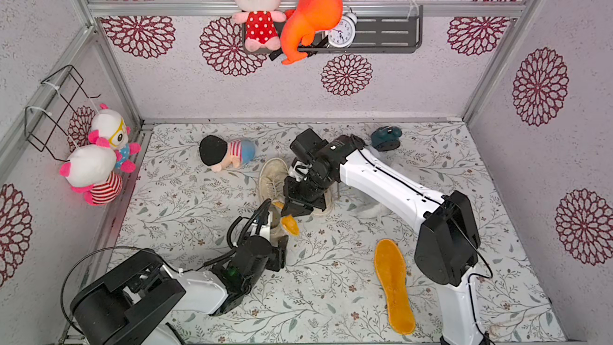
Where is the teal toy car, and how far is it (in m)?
(383, 138), 1.104 m
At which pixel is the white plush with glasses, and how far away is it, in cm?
(108, 128), 95.4 cm
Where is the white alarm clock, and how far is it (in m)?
(340, 37), 0.919 m
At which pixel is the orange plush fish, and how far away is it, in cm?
(319, 7), 84.4 cm
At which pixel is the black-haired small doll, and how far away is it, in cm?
(218, 154), 104.9 cm
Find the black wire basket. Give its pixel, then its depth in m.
(48, 123), 0.771 m
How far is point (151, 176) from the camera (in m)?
1.084
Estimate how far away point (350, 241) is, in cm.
95.2
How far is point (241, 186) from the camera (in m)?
1.063
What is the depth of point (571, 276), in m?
0.837
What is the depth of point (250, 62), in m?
1.106
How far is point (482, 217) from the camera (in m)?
0.996
